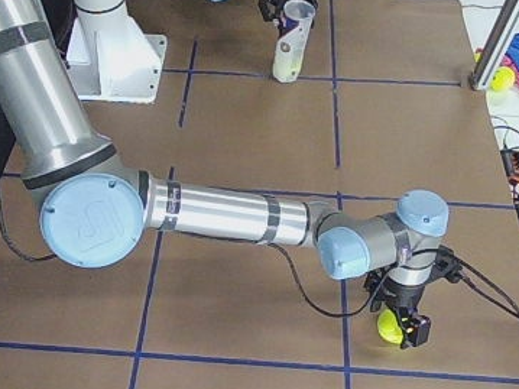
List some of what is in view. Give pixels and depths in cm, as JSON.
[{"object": "tennis ball on desk", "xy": [503, 80], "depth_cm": 155.0}]
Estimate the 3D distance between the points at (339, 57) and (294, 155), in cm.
40.0
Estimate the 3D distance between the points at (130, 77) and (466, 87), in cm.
90.3
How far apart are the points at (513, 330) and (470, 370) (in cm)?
13.4
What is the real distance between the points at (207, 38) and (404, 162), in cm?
68.5
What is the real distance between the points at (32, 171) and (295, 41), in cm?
88.5
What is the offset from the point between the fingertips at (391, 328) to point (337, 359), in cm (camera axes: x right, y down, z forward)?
-10.1, 5.9, 0.5
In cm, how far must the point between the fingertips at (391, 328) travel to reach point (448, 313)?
14.8
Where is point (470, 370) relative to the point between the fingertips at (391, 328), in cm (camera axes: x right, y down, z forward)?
14.8, 7.7, -0.7
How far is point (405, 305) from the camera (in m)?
0.908
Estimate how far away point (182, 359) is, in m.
1.016
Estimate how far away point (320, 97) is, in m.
1.430
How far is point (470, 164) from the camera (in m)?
1.295
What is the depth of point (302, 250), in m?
1.155
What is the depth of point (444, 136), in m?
1.348
